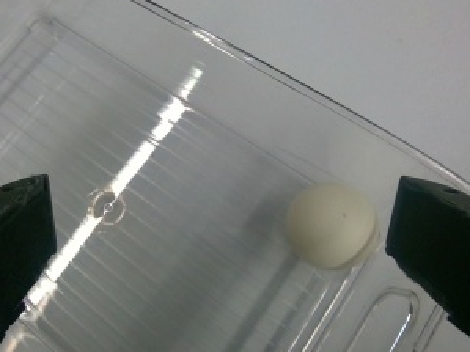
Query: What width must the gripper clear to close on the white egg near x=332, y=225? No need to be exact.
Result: Maybe 4 centimetres.
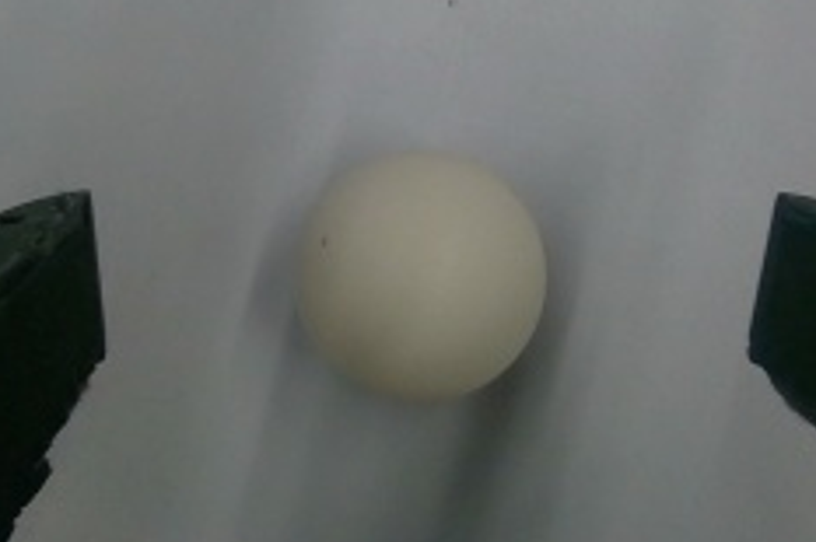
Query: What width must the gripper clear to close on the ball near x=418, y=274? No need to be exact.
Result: Maybe 4 centimetres.
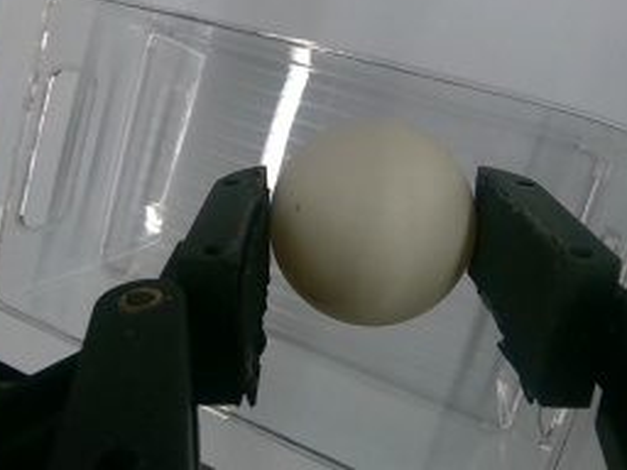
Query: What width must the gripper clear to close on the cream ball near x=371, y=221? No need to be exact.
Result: Maybe 4 centimetres.
